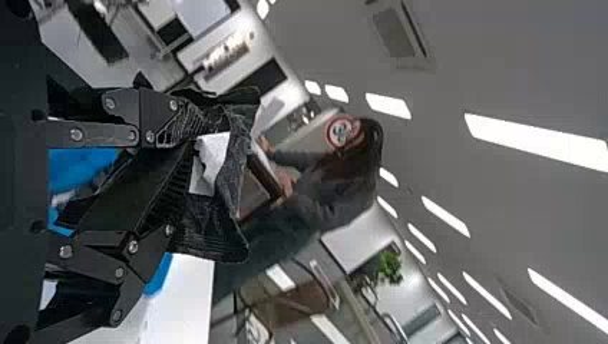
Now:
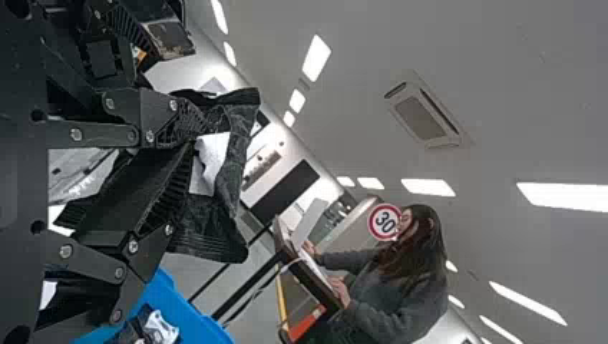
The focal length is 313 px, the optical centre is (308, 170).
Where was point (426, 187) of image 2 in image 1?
[387, 105]
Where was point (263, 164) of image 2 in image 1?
[229, 55]
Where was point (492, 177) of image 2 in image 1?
[446, 105]
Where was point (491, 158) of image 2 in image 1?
[449, 86]
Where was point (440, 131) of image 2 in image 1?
[411, 51]
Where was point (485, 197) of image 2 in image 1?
[436, 122]
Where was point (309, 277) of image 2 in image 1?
[259, 170]
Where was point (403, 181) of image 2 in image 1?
[367, 95]
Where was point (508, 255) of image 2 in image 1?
[442, 177]
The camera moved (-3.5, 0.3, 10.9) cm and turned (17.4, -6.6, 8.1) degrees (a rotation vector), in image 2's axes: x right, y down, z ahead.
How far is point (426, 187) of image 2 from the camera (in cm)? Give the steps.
In image 1: (387, 105)
Lens distortion: small
With the camera's turn undone = (387, 105) rotated by (-17.4, 6.6, -8.1) degrees = (421, 187)
Shift in x = 421 - 426 = -5 px, too small to triangulate
Depth ≈ 449.8 cm
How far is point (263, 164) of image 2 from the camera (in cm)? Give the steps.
In image 1: (229, 55)
Lens distortion: small
With the camera's turn undone = (229, 55) rotated by (-17.4, 6.6, -8.1) degrees = (262, 165)
Shift in x = 262 - 263 = -1 px, too small to triangulate
Depth ≈ 878.4 cm
